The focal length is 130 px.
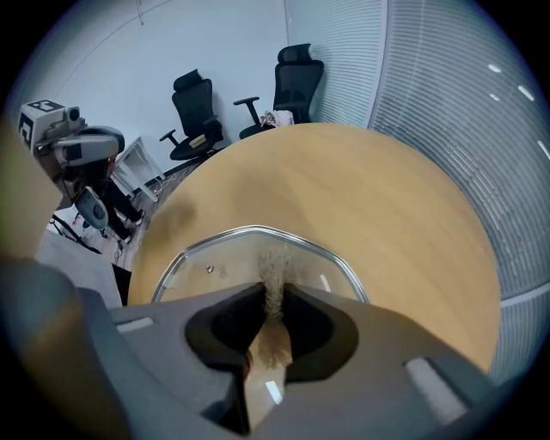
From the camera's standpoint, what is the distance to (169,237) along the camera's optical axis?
194 mm

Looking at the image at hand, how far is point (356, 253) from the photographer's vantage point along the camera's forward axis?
148 millimetres

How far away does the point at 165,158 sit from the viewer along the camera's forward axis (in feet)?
4.742

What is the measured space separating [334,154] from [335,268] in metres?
0.244

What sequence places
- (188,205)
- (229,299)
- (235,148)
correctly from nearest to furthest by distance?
(229,299)
(188,205)
(235,148)

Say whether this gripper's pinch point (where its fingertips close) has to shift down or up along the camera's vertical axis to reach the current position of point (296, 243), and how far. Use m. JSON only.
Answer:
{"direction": "up", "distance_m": 0.023}

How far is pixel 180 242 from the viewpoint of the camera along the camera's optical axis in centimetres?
18.5

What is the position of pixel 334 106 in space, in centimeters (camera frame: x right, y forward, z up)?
(43.5, 73.1, 84.5)

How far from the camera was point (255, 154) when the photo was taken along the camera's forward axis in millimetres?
286

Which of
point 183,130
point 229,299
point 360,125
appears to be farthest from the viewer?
point 183,130

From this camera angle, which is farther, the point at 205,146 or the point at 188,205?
the point at 205,146

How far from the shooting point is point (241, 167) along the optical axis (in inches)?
10.46

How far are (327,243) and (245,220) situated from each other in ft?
0.397

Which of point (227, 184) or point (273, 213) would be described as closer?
point (273, 213)

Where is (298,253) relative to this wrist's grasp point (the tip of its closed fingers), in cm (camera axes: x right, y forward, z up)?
(3.5, 4.8, 1.2)

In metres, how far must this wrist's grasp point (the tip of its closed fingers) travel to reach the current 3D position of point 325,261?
0.075

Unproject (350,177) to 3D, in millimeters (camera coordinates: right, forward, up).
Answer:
(138, 217, 79)

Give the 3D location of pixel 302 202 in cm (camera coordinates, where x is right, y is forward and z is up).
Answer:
(4.2, 19.8, 2.7)

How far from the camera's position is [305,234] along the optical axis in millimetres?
169

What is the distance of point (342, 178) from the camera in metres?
0.217

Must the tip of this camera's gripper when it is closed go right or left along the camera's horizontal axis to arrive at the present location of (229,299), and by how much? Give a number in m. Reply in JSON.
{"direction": "left", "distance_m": 0.022}

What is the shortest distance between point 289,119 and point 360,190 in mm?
1061

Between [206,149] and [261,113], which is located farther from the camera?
[261,113]

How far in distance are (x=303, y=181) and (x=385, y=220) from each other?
14.8 centimetres

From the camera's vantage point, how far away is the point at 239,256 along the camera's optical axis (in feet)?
0.529

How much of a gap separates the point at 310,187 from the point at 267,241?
118 millimetres

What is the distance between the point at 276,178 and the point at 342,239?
15.3 cm
